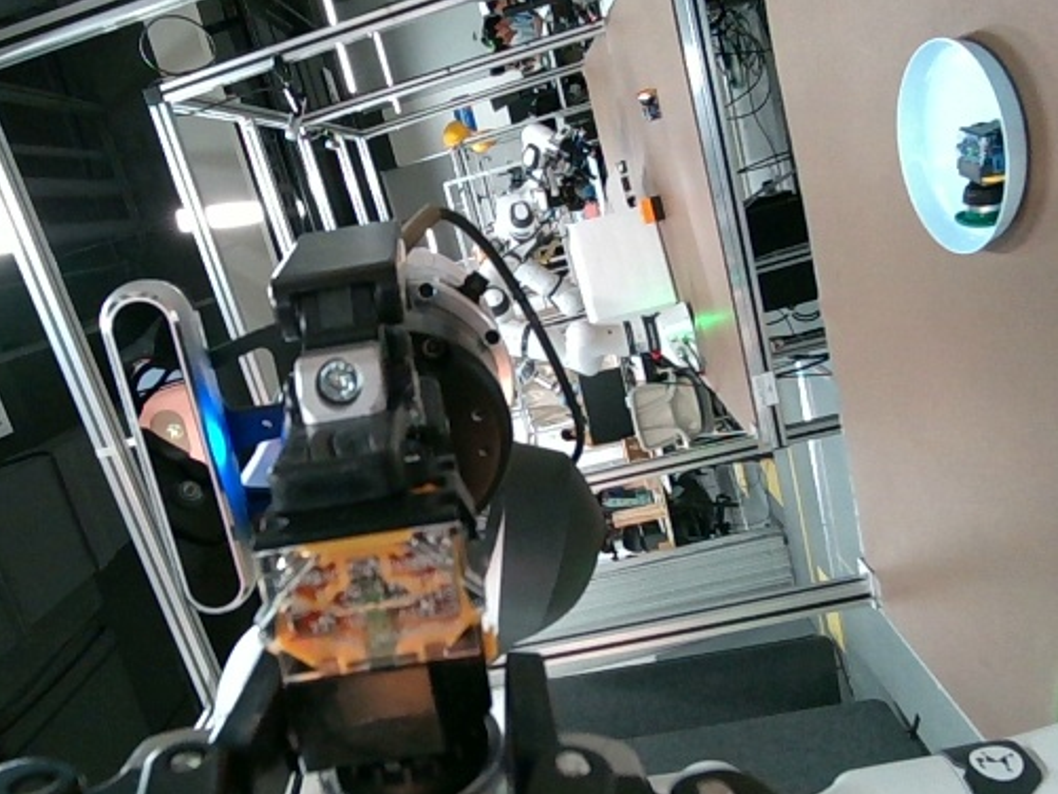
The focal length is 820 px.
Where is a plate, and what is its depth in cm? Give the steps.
Location: (953, 85)
Endpoints: (962, 41), (962, 252)
Apparent size = 252 - 41 = 211 px
Actual size ≈ 17.6 cm
Depth = focal length · actual size / apparent size = 820 · 17.6 / 211 = 68.4 cm
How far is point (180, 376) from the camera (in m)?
0.255
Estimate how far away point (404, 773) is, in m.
0.141
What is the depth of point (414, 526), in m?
0.133
